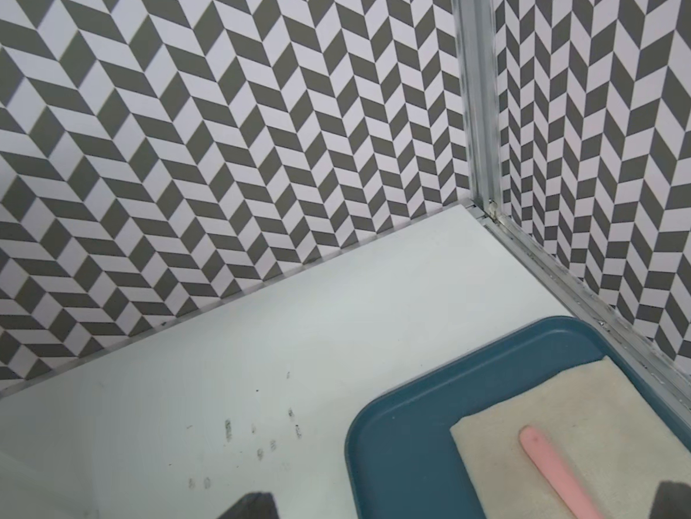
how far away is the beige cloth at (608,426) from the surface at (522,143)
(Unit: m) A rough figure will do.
Just about 0.30 m.

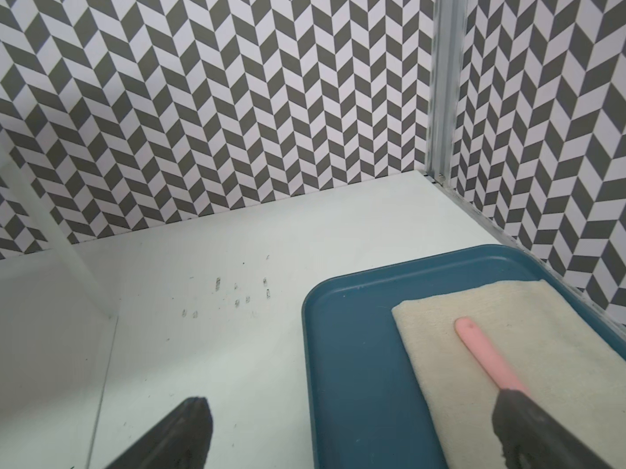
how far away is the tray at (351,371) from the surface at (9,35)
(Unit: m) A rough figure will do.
Just about 0.49 m.

